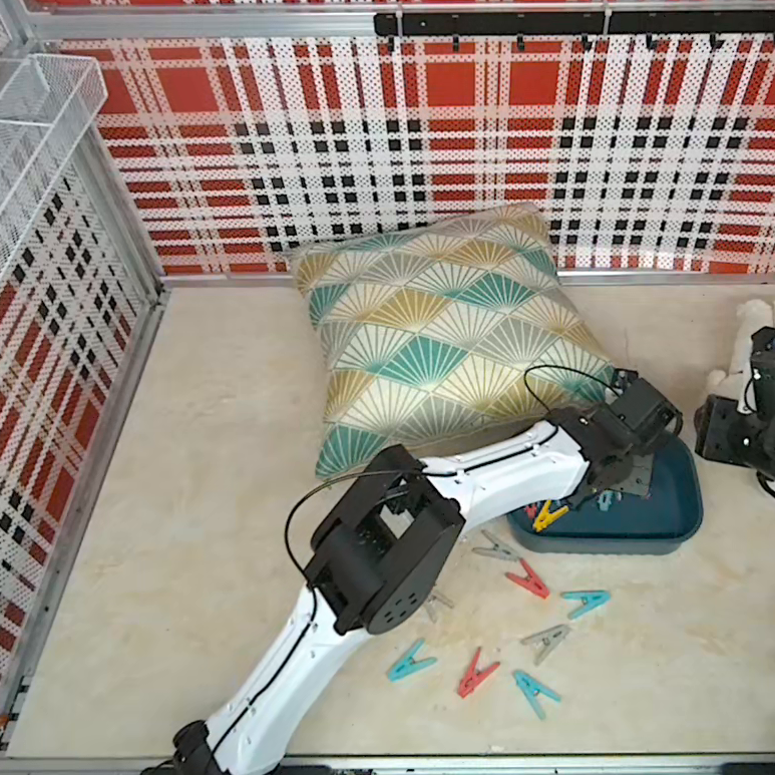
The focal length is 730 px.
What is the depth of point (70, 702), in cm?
83.3
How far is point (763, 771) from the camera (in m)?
0.766
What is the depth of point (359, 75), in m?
1.002
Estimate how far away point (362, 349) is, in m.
0.947
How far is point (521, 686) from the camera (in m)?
0.825
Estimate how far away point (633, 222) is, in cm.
122.9
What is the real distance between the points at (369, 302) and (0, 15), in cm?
55.9
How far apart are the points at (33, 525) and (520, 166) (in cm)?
84.3
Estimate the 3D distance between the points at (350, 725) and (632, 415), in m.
0.462
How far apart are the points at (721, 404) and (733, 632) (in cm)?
30.1
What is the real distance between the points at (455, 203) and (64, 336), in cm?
61.4
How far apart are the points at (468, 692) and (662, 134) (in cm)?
80.8
